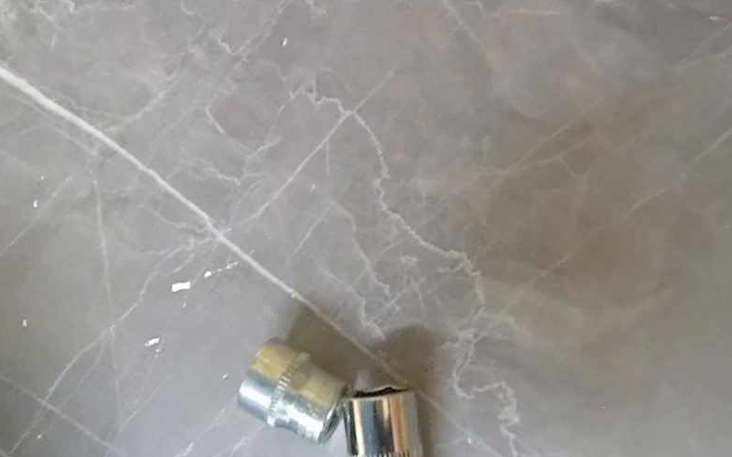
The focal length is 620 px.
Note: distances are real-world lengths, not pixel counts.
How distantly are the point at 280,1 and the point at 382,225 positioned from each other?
2.65 inches

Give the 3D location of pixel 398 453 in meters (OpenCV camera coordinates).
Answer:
(0.008, 0.048, 0.145)

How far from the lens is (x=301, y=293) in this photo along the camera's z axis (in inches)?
6.70

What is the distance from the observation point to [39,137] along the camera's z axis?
0.21m

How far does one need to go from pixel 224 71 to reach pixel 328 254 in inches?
2.35

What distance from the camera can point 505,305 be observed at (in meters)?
0.15

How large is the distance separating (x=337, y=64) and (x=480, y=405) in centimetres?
9.1

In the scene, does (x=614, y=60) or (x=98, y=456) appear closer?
(x=614, y=60)

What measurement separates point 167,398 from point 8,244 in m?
0.07

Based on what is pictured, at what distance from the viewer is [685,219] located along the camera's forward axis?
0.454 feet

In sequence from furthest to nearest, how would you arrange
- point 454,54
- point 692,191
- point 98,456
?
1. point 98,456
2. point 454,54
3. point 692,191

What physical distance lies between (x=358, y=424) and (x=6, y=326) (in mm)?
127

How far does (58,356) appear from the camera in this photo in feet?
0.65

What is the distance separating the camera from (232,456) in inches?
6.88

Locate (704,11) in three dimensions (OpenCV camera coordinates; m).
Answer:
(0.078, -0.047, 0.139)

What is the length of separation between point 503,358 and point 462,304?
1.6cm

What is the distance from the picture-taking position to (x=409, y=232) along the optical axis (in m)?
0.16

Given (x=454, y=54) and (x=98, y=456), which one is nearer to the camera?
(x=454, y=54)

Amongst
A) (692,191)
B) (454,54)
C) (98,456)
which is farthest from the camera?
(98,456)

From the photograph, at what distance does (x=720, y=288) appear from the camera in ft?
0.44

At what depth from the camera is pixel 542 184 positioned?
0.15 metres

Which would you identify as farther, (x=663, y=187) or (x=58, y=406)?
(x=58, y=406)

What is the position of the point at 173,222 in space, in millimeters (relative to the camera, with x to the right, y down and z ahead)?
(-55, -2, 186)
